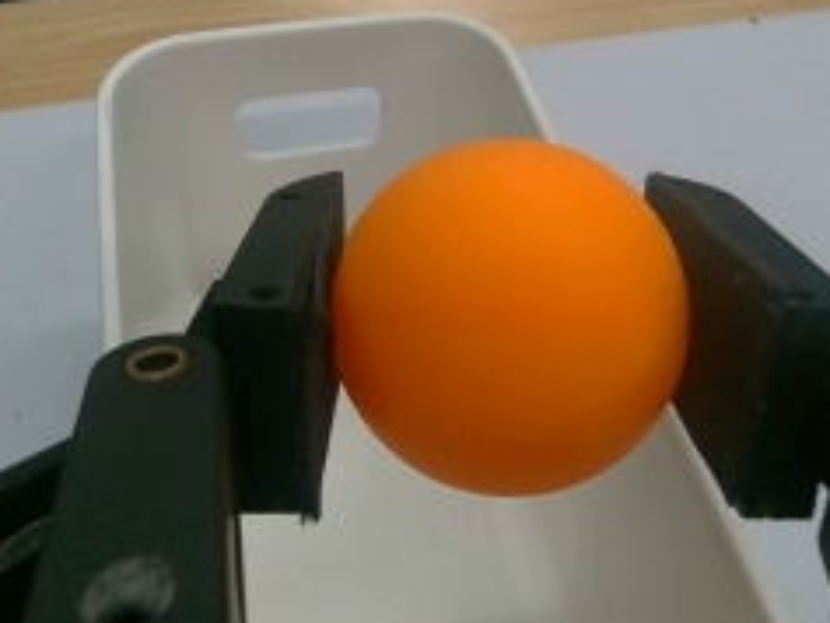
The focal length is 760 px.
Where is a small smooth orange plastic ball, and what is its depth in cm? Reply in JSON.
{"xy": [513, 302], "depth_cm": 7.9}
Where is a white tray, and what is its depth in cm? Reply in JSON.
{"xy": [425, 586], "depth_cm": 20.1}
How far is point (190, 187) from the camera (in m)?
0.22
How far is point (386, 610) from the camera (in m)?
0.20
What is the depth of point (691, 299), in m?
0.09
